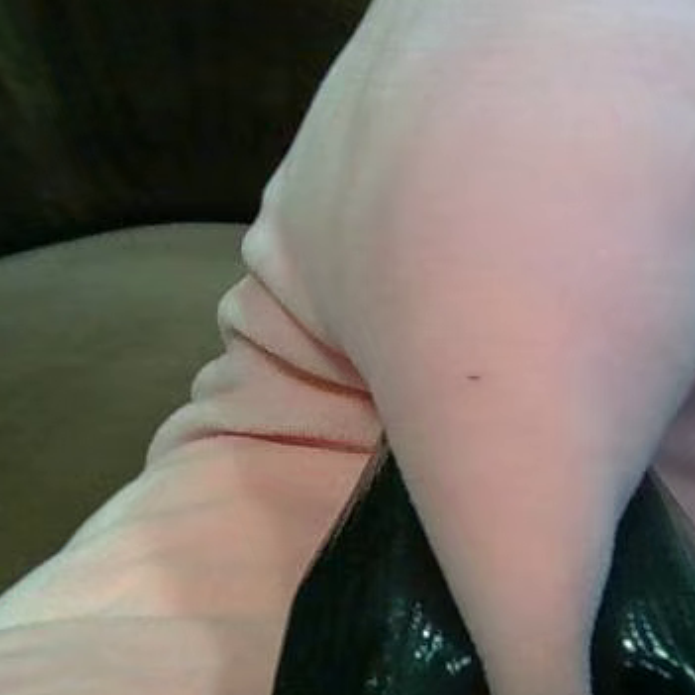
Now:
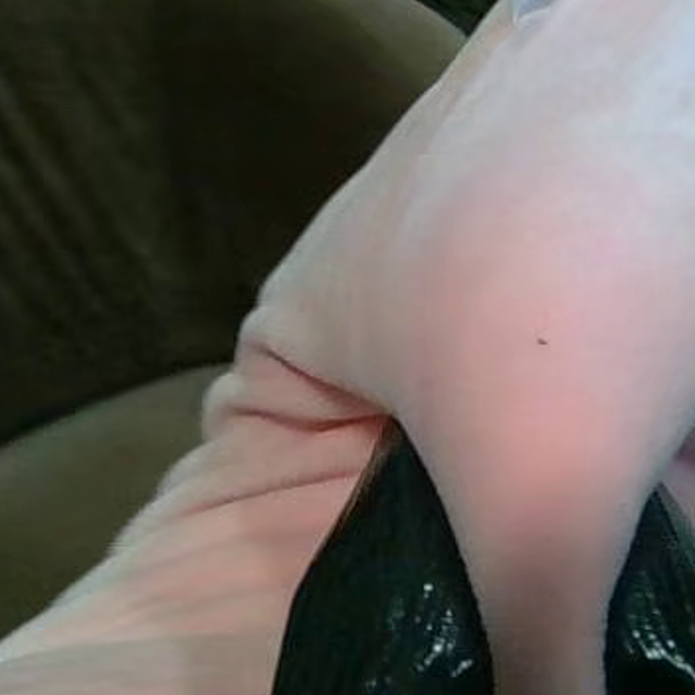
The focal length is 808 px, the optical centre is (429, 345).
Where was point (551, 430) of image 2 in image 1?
moved
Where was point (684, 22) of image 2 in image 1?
out of view
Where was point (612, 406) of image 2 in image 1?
moved
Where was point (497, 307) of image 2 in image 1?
moved
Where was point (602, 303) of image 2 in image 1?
moved
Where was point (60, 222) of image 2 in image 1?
out of view
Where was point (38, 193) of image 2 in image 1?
out of view
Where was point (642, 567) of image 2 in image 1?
on the gripper
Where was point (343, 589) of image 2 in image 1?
on the gripper
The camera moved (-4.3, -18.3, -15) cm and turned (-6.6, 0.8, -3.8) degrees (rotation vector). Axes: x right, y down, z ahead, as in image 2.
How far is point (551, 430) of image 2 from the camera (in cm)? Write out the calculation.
Match in image 1: it moved, so can't triangulate
Depth ≈ 6.4 cm
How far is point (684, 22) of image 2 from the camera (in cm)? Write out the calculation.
Match in image 1: out of view, so can't triangulate
Depth ≈ 10.9 cm
